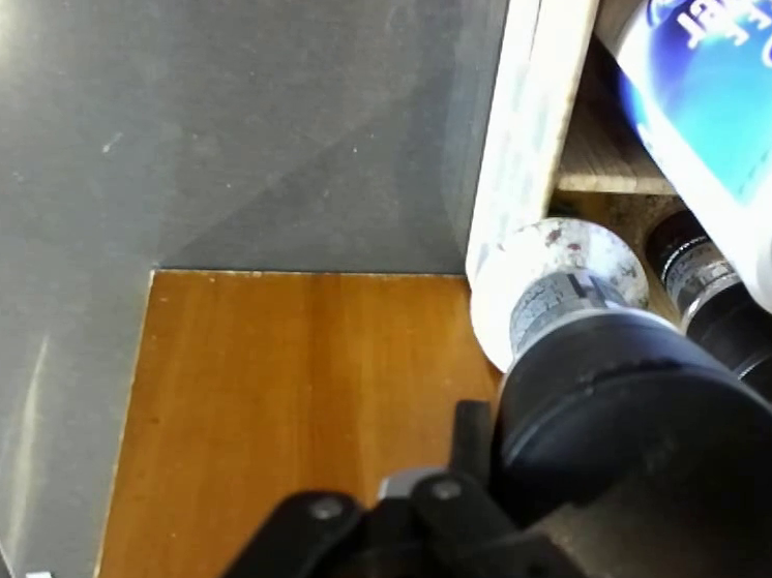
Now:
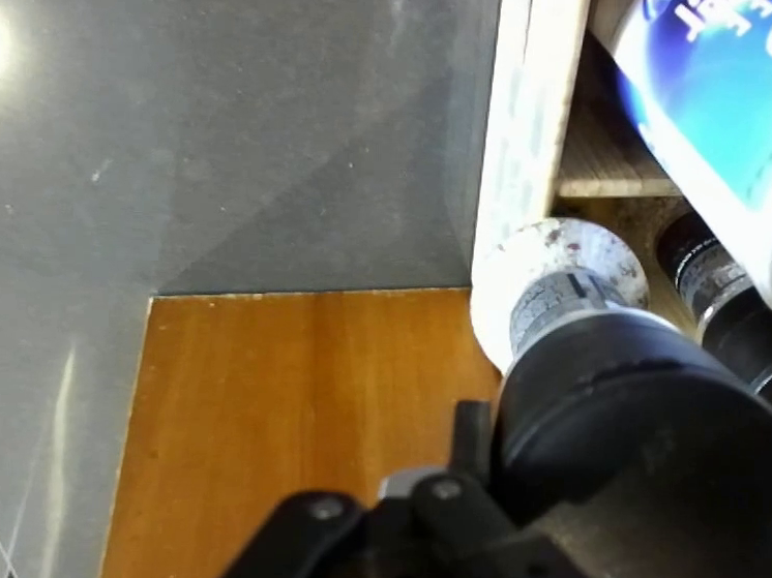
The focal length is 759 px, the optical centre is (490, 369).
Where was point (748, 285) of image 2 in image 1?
[734, 282]
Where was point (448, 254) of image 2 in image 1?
[444, 242]
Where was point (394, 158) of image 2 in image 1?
[398, 146]
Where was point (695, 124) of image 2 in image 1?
[693, 126]
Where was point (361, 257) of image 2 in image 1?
[360, 241]
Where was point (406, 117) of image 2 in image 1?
[411, 106]
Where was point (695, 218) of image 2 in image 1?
[688, 217]
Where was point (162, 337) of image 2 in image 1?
[163, 309]
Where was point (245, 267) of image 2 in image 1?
[246, 244]
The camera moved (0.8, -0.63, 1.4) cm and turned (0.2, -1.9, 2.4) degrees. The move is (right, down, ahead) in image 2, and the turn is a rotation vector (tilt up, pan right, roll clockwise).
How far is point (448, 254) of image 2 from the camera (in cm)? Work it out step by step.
In image 1: (444, 242)
Lens distortion: small
Without the rotation = (444, 242) rotated by (-0.2, 1.9, -2.4) degrees = (464, 246)
Disparity in x = 464 − 448 = 16 px
Pixels from centre = 464 − 490 = -26 px
Depth = (focal length × move right − pixels from centre × move ahead) / disparity = (759 × 0.8 − (-26) × 1.4) / 16 = (607.2 − (-36.4)) / 16 = 643.6 / 16 = 40.2 cm
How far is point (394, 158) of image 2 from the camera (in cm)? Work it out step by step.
In image 1: (398, 146)
Lens distortion: small
Without the rotation = (398, 146) rotated by (-0.2, 1.9, -2.4) degrees = (414, 153)
Disparity in x = 414 − 394 = 20 px
Pixels from centre = 414 − 490 = -76 px
Depth = (focal length × move right − pixels from centre × move ahead) / disparity = (759 × 0.8 − (-76) × 1.4) / 20 = (607.2 − (-106.4)) / 20 = 713.6 / 20 = 35.7 cm
